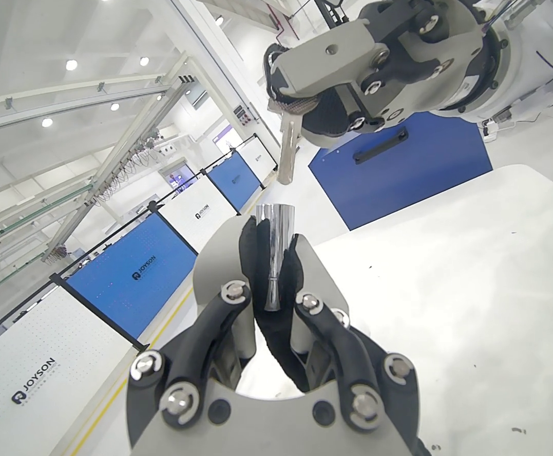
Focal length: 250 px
In terms of depth, which comes first from the camera: the shiny chrome cylinder lock at 274,254 or the point at 487,443?
the shiny chrome cylinder lock at 274,254

distance the shiny chrome cylinder lock at 274,254 and the slim silver key at 287,146
5.2 centimetres

What is the distance between the camera and the slim silver key at 287,146?
11.9 centimetres

how far apart the point at 101,403 and the point at 235,233
316.4 centimetres

Please report the distance between the lens and the point at 537,283.
30.5 centimetres

does the camera sit more than 100 centimetres from the point at 101,403
yes

I want to know how far the point at 62,62 is from the camera.
370.1 centimetres

How far does the camera sit from the point at 235,233?
10.9 centimetres

